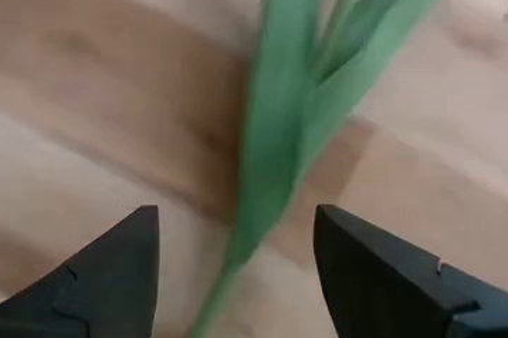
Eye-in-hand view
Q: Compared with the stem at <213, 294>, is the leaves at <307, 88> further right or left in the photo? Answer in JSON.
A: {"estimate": "right"}
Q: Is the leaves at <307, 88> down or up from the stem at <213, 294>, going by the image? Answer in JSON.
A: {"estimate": "up"}
